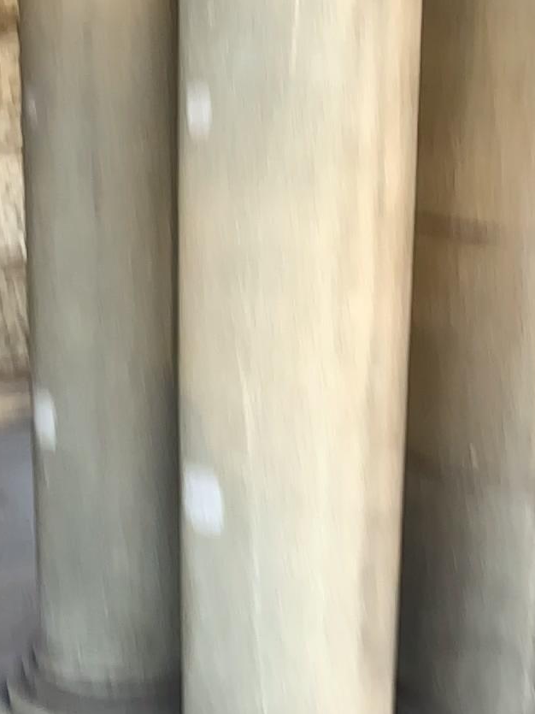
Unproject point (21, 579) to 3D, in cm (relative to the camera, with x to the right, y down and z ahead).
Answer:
(-75, 68, 411)

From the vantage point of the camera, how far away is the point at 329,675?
246 centimetres

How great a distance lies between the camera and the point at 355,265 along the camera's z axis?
2.32m

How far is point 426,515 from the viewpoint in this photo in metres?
2.92

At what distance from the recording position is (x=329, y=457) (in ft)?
7.76

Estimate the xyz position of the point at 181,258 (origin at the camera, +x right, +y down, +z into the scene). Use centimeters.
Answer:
(-15, -17, 241)

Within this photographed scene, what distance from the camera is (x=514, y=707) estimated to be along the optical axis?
2.76 meters

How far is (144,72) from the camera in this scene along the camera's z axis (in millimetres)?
2799

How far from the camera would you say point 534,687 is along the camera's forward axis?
8.93 ft

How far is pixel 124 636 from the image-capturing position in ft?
10.0

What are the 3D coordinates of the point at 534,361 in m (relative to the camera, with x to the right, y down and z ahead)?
(0.50, 0.01, 2.60)

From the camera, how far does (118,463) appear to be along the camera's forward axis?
2.96m
